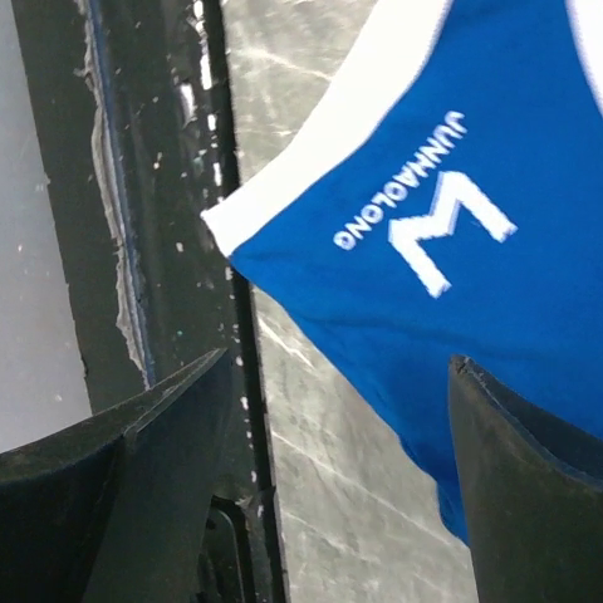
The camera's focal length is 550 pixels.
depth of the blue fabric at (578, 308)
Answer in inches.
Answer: roughly 6.6 inches
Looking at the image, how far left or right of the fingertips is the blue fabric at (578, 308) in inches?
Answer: right: 2.9 inches
